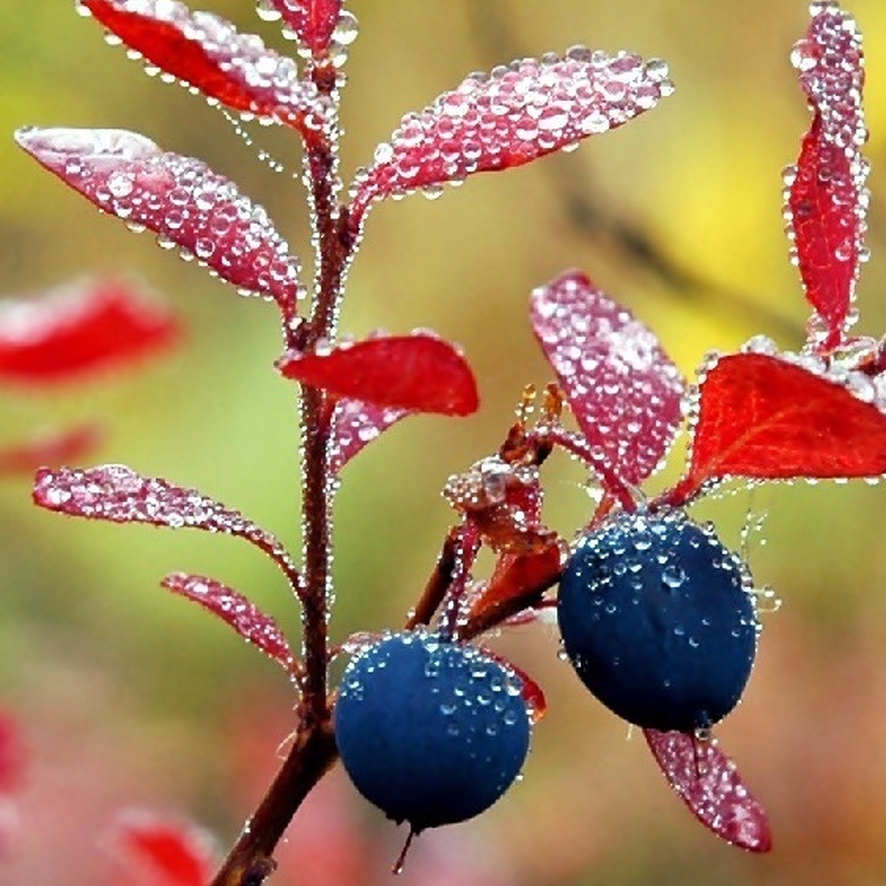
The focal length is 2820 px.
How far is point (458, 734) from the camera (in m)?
0.124
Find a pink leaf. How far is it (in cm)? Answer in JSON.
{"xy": [830, 167], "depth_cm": 12.4}
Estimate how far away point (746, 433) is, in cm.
11.8
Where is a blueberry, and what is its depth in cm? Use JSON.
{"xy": [658, 620], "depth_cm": 12.1}
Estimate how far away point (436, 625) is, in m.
0.128
